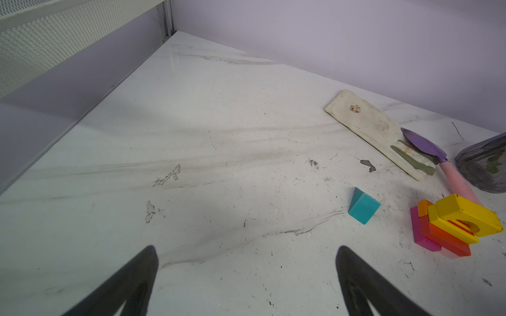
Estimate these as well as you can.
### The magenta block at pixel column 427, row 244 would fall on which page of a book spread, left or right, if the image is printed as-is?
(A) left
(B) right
(B)

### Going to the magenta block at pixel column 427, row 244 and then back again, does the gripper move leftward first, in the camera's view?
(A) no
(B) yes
(A)

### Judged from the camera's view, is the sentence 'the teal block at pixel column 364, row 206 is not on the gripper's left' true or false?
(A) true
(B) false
(A)

